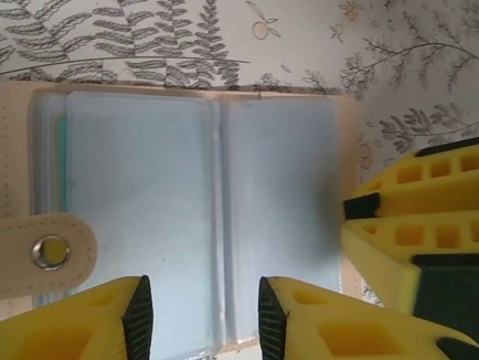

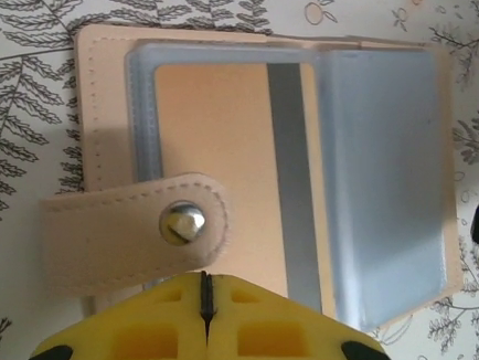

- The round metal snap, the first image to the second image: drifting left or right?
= right
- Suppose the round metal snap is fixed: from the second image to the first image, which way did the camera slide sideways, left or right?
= right
